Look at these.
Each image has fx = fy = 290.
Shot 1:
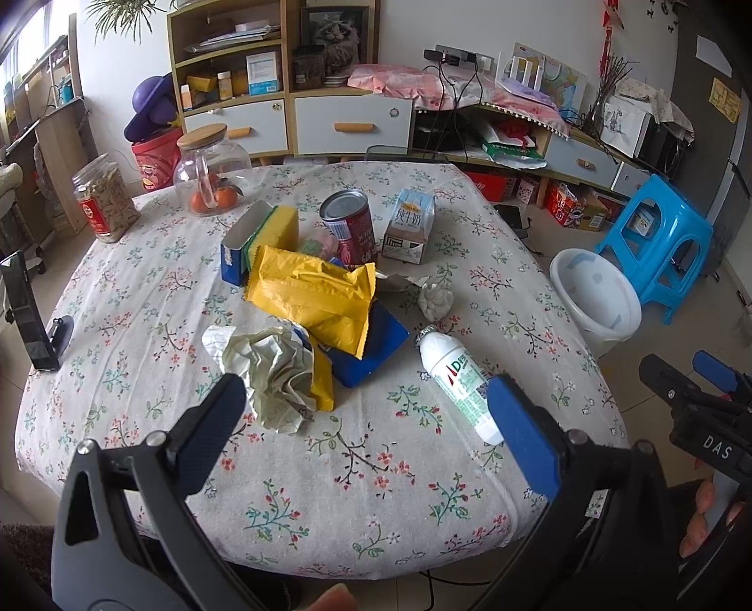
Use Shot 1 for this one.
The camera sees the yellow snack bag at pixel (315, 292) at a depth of 0.228 m.
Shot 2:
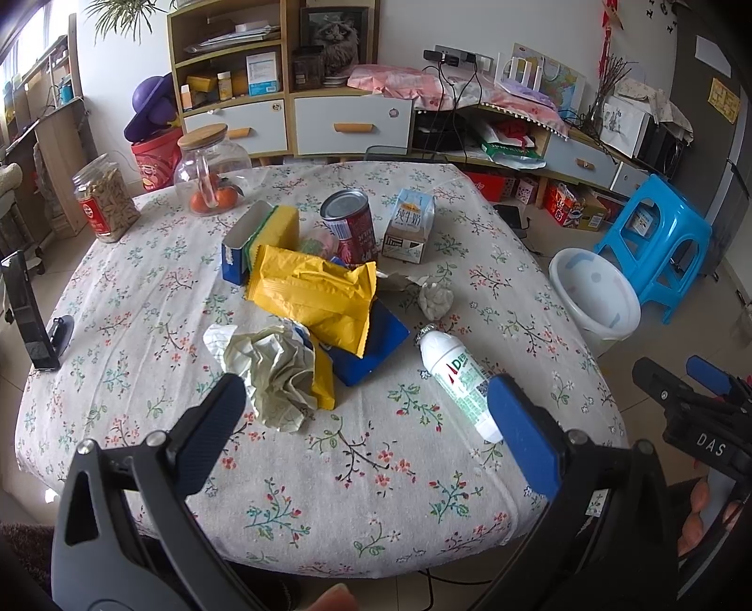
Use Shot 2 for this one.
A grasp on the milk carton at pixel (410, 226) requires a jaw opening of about 0.051 m.
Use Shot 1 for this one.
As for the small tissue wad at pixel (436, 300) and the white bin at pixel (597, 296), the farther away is the white bin.
